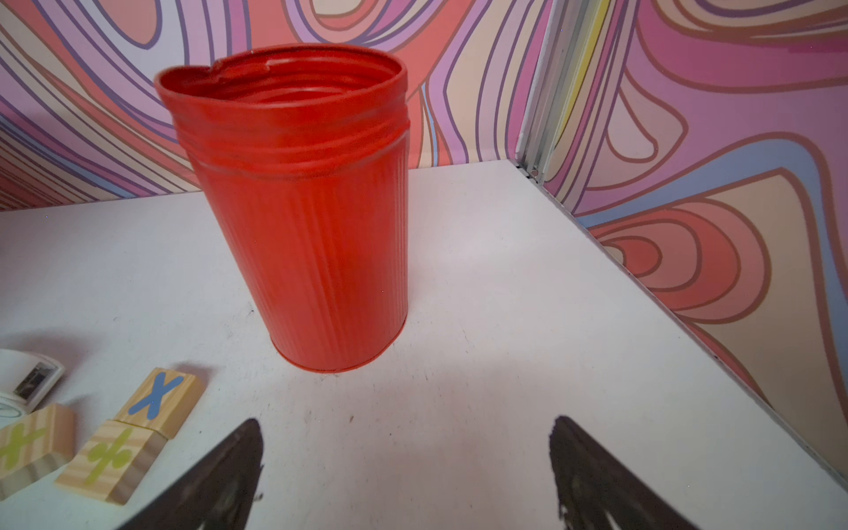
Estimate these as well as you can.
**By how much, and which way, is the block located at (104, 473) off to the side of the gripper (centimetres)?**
left 15.2

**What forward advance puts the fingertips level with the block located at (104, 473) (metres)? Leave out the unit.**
0.024

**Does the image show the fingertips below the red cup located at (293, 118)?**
Yes

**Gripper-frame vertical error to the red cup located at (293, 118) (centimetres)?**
up 8.4

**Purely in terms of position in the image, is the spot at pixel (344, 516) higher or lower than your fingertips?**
Lower

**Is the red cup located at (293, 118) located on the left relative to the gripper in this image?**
Yes

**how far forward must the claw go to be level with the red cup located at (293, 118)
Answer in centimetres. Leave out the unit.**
4.5

